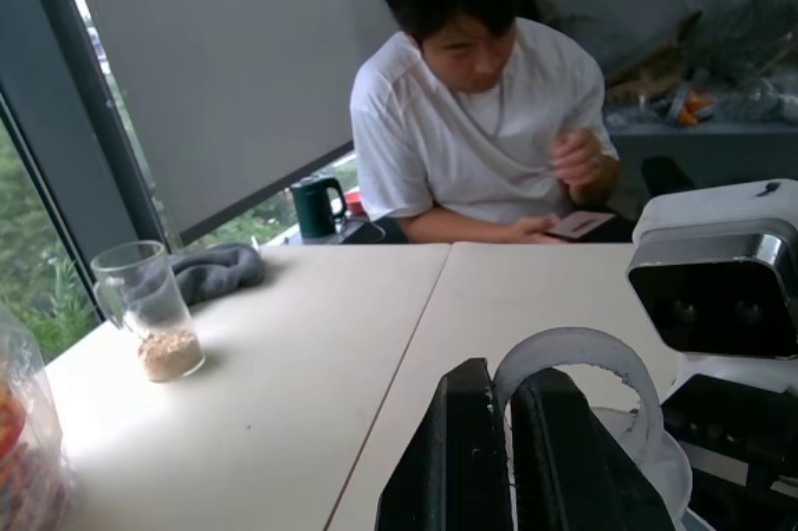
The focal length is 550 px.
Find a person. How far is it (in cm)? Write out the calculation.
Location: (487, 111)
Edge pixels: (351, 122), (604, 122)
Size in pixels = 604 - 351 = 253 px
Real size ~ 46.4 cm
Distance from the camera = focal length * real size / size in pixels = 550 * 46.4 / 253 = 100.9 cm
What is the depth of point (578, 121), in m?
0.991
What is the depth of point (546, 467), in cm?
6.8
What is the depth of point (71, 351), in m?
0.570
